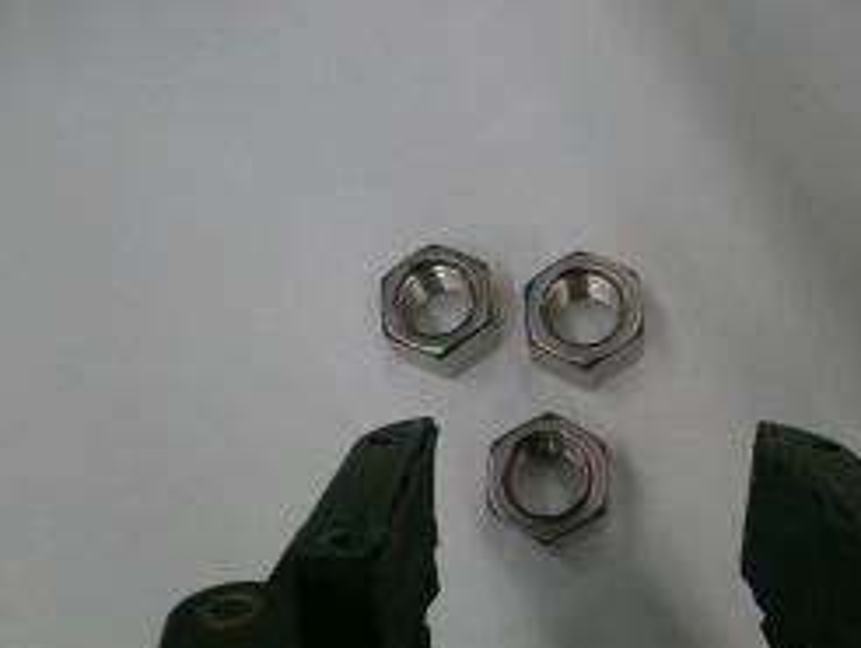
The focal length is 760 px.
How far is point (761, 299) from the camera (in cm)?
14.5
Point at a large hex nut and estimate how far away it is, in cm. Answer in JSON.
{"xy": [547, 439], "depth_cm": 13.6}
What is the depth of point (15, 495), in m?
0.152
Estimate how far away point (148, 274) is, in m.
0.162
